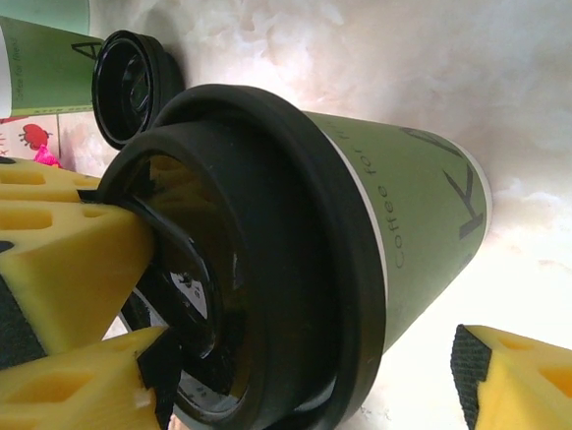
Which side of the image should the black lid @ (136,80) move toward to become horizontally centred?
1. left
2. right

2

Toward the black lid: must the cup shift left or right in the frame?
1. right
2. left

1

